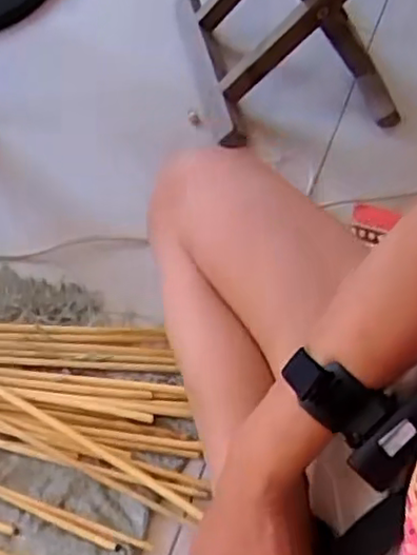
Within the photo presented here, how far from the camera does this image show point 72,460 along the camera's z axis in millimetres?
593

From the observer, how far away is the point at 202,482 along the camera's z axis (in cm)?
59.8

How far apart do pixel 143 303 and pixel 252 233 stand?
0.189m

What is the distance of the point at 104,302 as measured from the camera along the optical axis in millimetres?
703

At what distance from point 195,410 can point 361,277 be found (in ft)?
0.796

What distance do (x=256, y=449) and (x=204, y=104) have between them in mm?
553

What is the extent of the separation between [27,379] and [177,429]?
148mm

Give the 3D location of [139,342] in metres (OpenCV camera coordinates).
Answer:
(-0.069, 0.065, 0.675)

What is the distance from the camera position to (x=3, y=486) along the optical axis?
57.3 cm

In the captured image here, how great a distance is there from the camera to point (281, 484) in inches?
17.18

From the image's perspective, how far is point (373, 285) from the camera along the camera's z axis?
1.419 feet

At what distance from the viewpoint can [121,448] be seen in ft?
1.992

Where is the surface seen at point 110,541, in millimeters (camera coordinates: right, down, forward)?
(-83, 223, 557)

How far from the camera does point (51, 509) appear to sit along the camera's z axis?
1.847ft

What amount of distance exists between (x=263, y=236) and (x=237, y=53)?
1.756 ft

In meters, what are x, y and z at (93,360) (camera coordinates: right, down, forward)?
(-0.112, 0.081, 0.658)

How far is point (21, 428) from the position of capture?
0.603m
